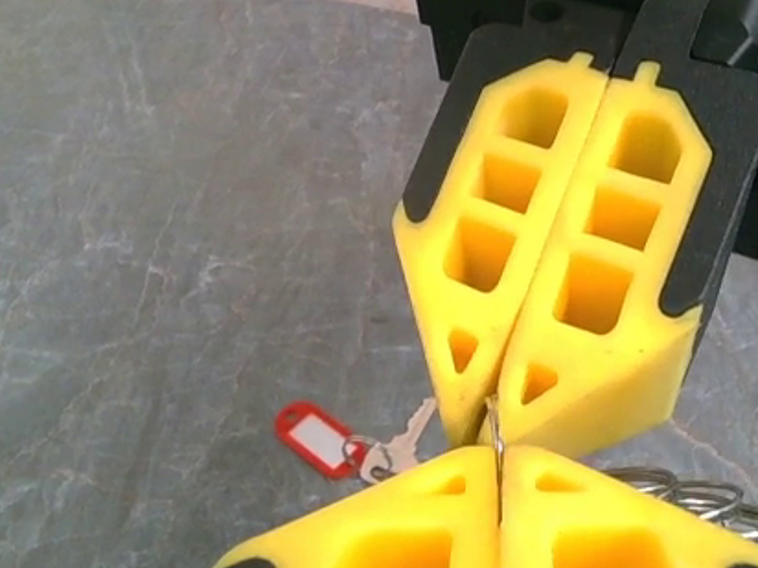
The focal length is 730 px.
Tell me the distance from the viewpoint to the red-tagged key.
~33.2 cm
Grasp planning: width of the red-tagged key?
~2.2 cm
